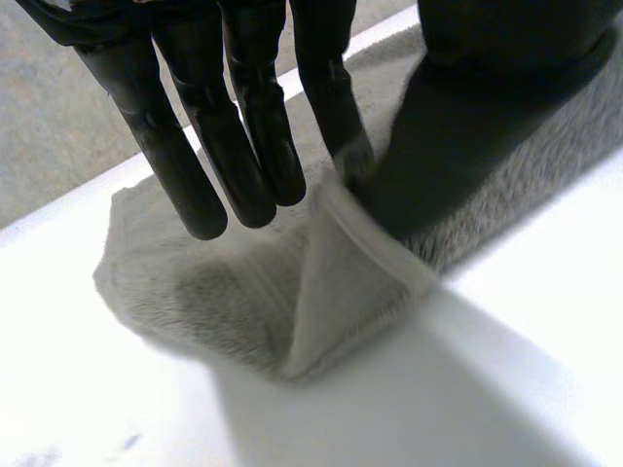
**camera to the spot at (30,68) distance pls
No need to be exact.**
About 55 centimetres.

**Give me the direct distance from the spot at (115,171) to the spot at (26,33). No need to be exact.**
About 21 centimetres.

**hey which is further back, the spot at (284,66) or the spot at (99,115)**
The spot at (284,66).

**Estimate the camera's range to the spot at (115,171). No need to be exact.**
About 62 centimetres.

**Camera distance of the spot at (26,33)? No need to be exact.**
About 53 centimetres.

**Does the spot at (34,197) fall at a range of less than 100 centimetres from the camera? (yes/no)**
Yes.

